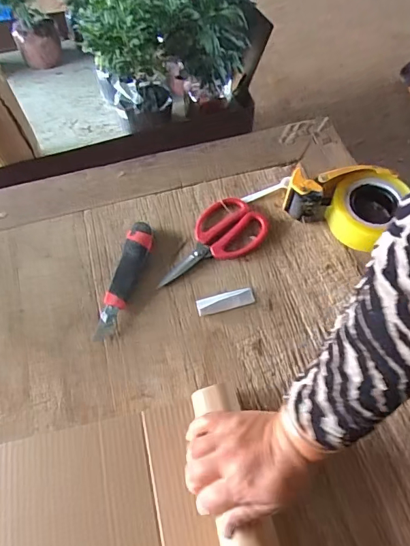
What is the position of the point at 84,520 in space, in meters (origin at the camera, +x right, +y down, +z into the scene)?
(-0.132, 0.271, 0.465)

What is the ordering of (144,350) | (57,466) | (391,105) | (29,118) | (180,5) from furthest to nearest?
(391,105)
(29,118)
(180,5)
(144,350)
(57,466)

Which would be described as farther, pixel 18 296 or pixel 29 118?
pixel 29 118

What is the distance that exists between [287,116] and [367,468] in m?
1.755

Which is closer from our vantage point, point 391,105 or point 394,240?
point 394,240

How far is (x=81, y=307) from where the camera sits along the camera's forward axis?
587mm

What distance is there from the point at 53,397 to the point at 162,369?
0.454 feet

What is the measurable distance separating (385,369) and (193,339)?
26.9cm

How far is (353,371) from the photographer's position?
0.357m

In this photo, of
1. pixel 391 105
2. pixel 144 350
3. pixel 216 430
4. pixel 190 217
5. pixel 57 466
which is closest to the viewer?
pixel 216 430

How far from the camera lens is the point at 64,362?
0.552 metres

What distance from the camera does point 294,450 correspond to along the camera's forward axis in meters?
0.405

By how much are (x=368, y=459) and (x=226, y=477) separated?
0.186 metres

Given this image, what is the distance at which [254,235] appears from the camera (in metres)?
0.635

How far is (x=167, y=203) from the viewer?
0.670 m

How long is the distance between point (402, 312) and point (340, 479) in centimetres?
25.3

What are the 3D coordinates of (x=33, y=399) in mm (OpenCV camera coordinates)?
(-212, 157, 525)

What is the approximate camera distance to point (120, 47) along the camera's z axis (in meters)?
0.802

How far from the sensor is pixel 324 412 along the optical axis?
1.248ft

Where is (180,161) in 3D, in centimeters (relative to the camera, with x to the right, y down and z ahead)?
(-4.2, -18.7, 71.4)

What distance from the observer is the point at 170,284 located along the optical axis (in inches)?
23.56

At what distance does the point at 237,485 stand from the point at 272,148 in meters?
0.535

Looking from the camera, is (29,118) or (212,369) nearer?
(212,369)
